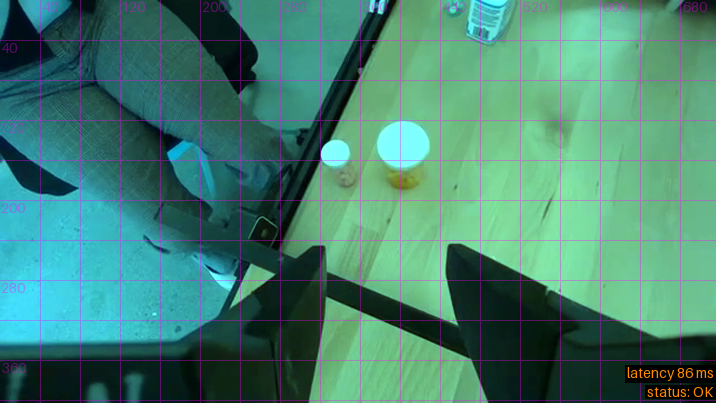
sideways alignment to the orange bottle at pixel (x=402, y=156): 1.1 inches to the right
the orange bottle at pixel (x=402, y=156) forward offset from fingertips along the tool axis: 8.3 inches
